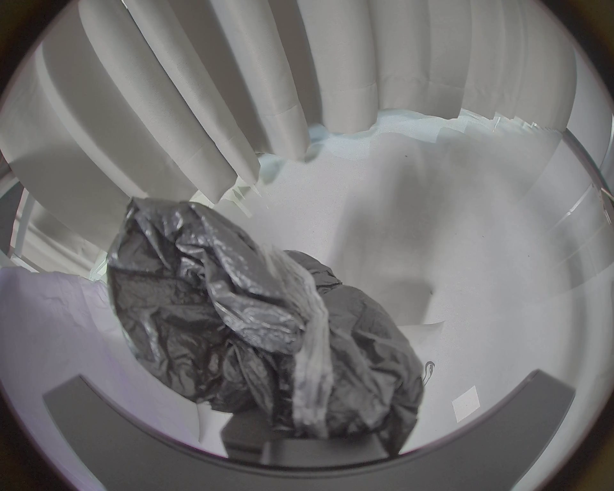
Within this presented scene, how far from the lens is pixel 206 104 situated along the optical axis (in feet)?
0.421

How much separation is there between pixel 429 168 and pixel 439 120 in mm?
205

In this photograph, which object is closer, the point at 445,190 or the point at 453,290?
the point at 453,290

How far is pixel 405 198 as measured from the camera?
202mm

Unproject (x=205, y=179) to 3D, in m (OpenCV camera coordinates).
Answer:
(-0.139, -0.091, 0.197)

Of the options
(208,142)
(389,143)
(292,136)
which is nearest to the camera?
(208,142)

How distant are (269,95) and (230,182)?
0.131m

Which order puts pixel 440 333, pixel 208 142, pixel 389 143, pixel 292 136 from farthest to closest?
pixel 389 143, pixel 292 136, pixel 208 142, pixel 440 333

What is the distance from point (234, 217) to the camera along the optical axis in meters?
0.259

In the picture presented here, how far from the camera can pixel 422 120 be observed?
0.270 metres

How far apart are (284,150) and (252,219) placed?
11.7 cm

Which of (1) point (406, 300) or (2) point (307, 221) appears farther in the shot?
(2) point (307, 221)

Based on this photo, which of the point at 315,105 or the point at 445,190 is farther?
the point at 315,105

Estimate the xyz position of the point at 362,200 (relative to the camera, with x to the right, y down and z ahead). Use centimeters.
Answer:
(7.6, -6.1, 21.6)

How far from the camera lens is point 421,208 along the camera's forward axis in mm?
190

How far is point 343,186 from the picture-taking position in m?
0.236

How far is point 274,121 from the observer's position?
0.185 metres

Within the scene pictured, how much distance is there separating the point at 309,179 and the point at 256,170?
0.084 m

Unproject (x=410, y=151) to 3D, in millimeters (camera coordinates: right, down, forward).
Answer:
(187, -171, 244)

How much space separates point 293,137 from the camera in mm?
207

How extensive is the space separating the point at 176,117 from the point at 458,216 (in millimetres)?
367

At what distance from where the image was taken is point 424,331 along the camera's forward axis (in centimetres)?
12.9

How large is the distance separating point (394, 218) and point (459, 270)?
100mm
